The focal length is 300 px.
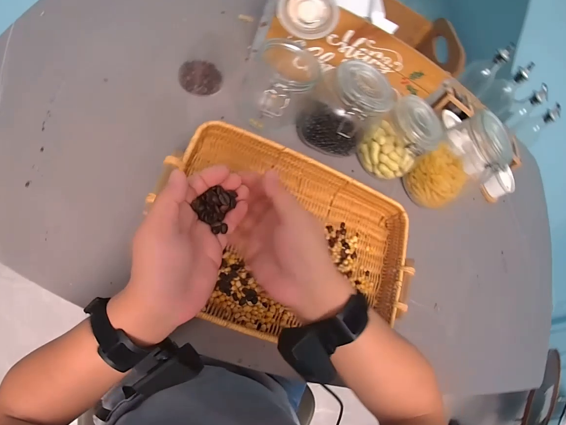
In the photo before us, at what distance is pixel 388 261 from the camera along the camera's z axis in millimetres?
465

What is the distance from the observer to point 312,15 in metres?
0.39

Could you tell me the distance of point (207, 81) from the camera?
0.45 metres

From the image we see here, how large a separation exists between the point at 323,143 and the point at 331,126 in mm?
33

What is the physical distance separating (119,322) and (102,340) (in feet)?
0.07

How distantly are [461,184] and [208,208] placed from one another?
1.570 ft

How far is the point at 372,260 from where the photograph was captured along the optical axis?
46.1 centimetres

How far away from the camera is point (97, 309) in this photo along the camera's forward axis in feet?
0.66

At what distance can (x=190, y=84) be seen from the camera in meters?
0.44

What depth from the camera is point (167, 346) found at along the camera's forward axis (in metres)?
0.22

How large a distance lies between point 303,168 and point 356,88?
0.461ft

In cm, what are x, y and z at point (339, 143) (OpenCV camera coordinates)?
(9.4, -11.0, 47.8)

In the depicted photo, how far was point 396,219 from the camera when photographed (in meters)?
0.48

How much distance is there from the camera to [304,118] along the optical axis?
0.47 meters

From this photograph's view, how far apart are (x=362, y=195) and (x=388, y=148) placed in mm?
100

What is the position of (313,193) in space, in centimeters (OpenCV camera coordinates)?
(4.7, -2.8, 45.8)

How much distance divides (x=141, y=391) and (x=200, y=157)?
0.31 meters

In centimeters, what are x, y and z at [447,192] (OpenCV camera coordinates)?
(29.1, -3.3, 47.0)
